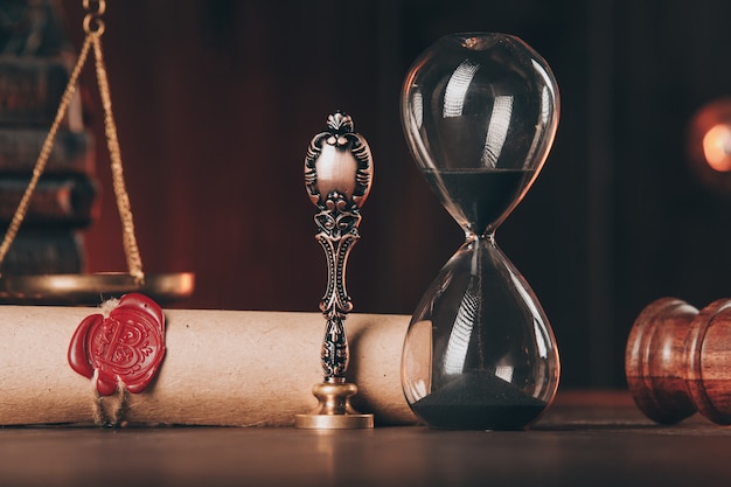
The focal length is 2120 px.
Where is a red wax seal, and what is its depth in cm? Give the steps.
Pixel: (120, 345)
Edges: (83, 375), (161, 310)
Apparent size = √((161 − 83)² + (375 − 310)²) = 102 px
Actual size ≈ 3.3 cm
Distance from the camera = focal length × actual size / apparent size = 2120 × 3.3 / 102 = 68.6 cm
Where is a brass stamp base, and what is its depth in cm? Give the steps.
Pixel: (334, 410)
Edges: (296, 416), (373, 415)
Apparent size = √((373 − 296)² + (416 − 415)²) = 77 px
Actual size ≈ 2.5 cm
Distance from the camera = focal length × actual size / apparent size = 2120 × 2.5 / 77 = 68.8 cm
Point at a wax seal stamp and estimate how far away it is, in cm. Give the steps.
Pixel: (338, 238)
Edges: (333, 428), (340, 112)
Apparent size = √((340 − 333)² + (428 − 112)²) = 316 px
Actual size ≈ 10.3 cm
Distance from the camera = focal length × actual size / apparent size = 2120 × 10.3 / 316 = 69.1 cm
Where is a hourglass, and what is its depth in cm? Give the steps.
Pixel: (481, 187)
Edges: (481, 33), (481, 429)
Apparent size = 429 − 33 = 396 px
Actual size ≈ 12.5 cm
Distance from the camera = focal length × actual size / apparent size = 2120 × 12.5 / 396 = 66.9 cm
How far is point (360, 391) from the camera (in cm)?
70.4
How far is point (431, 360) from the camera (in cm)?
66.7
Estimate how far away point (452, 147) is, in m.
0.673
